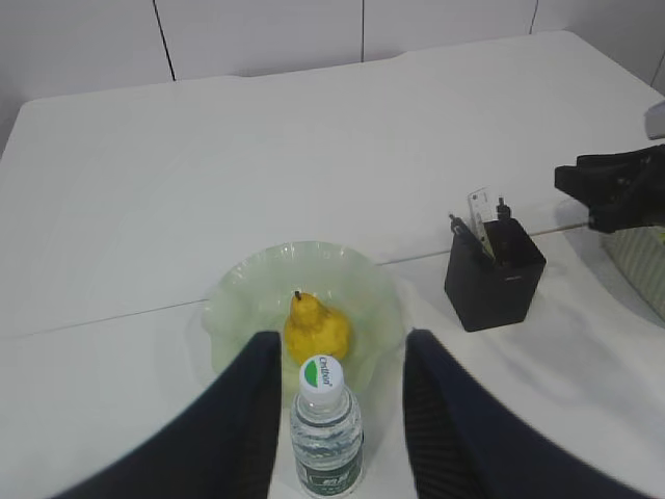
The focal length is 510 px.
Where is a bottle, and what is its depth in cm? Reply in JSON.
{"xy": [327, 438], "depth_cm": 38.2}
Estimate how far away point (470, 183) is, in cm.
79.5
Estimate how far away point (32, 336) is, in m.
0.61
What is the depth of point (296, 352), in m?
0.54
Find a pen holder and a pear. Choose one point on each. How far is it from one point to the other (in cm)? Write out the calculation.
Pen holder: pixel (496, 279), depth ≈ 53.1 cm
Pear: pixel (317, 331), depth ≈ 52.4 cm
Offset across the image ≈ 19.2 cm
Depth offset = 53.1 - 52.4 = 0.7 cm
Total distance = √(offset across the image² + depth offset²) = √(19.2² + 0.7²) = 19.2 cm
